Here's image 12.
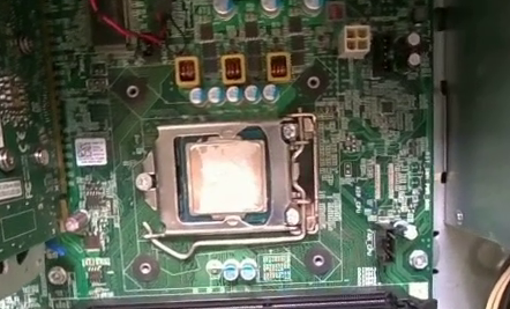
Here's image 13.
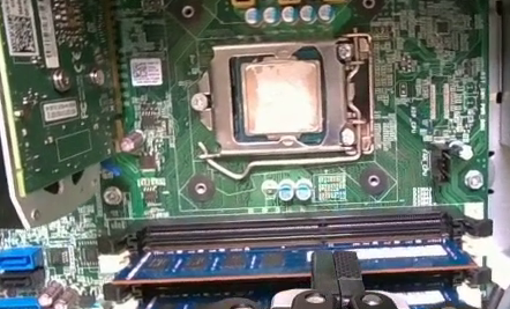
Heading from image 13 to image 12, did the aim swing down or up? Up.
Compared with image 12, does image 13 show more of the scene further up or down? Down.
